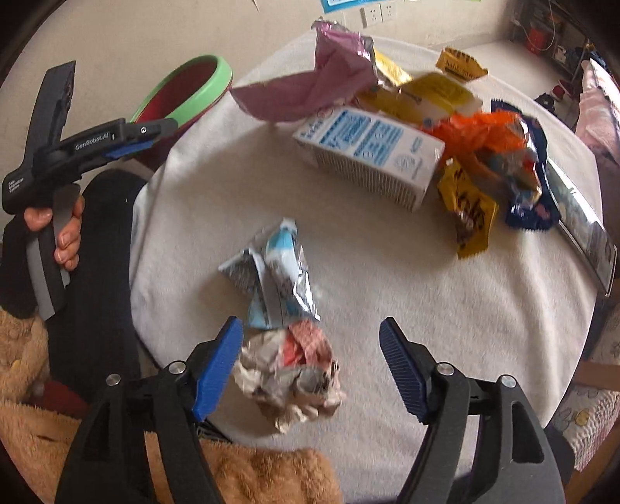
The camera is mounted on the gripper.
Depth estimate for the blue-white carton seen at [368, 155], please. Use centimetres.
14.9 cm.

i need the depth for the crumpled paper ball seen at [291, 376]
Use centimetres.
11.7 cm.

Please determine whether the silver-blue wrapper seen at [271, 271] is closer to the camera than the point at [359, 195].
Yes.

